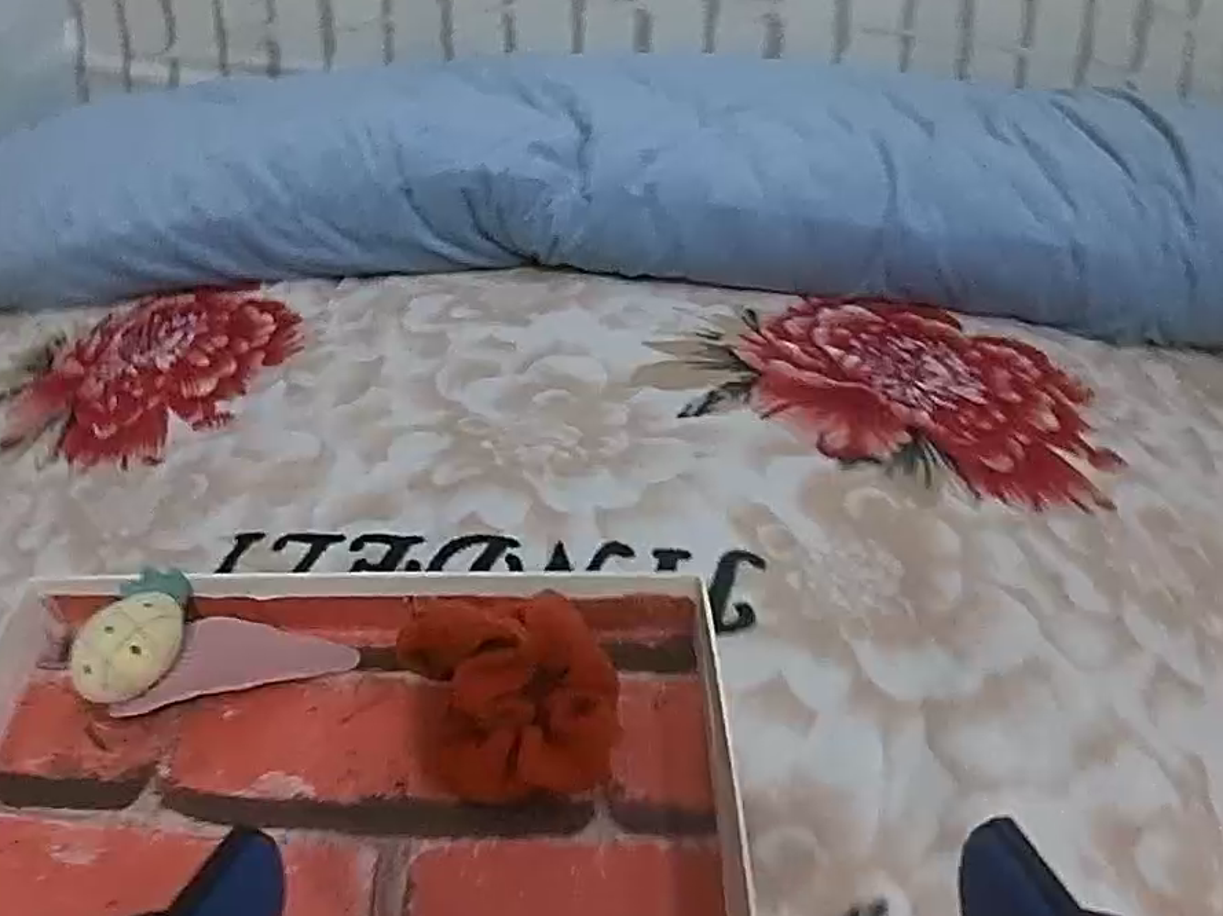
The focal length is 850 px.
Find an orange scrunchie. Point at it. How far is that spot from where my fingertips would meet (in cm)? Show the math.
Where the fingertips would meet: pixel (625, 813), depth ≈ 12.9 cm
Orange scrunchie: pixel (527, 724), depth ≈ 30.6 cm
Forward = object depth - fingertip depth = 30.6 - 12.9 = 17.7 cm
Right of the fingertips ≈ -3.4 cm
Down from the fingertips ≈ 1.6 cm
Distance = sqrt(forward^2 + right^2 + down^2) = sqrt(17.7^2 + (-3.4)^2 + 1.6^2) = 18.1 cm
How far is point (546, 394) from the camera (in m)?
0.533
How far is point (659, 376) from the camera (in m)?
0.552
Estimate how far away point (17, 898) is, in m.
0.260
